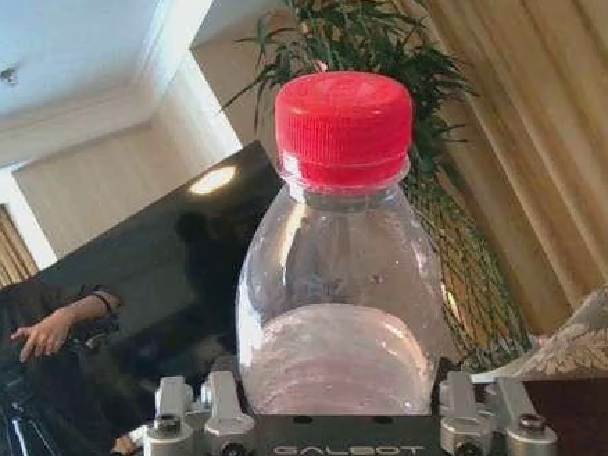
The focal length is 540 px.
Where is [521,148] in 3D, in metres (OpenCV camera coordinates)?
(0.995, -0.365, 2.490)

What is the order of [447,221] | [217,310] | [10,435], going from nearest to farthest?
[10,435], [447,221], [217,310]

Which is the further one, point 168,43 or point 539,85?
point 168,43

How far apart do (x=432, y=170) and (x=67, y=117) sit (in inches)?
87.77

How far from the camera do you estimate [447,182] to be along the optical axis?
2.256 metres

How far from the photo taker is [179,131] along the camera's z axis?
10.753 feet

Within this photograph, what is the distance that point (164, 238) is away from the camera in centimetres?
259.4

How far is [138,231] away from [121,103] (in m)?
1.164

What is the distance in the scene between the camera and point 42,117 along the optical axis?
315.9 centimetres

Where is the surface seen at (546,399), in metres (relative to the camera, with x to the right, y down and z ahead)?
(0.296, 0.210, 0.654)

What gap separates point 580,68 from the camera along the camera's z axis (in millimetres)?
2164

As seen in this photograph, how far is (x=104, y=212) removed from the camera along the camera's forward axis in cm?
334.0

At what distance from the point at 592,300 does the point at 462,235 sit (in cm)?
75.7

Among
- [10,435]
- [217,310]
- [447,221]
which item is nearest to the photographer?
[10,435]

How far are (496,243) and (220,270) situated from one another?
4.585 feet

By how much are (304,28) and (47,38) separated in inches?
46.89

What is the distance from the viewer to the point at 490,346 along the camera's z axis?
229.6cm

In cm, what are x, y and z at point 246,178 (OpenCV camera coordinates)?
(-27.1, -23.1, 257.4)

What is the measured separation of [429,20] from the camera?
8.471 feet

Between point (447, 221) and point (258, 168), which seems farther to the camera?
point (258, 168)

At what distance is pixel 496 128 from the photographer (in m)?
2.545

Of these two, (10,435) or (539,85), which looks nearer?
(10,435)

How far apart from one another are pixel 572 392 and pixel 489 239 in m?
2.241
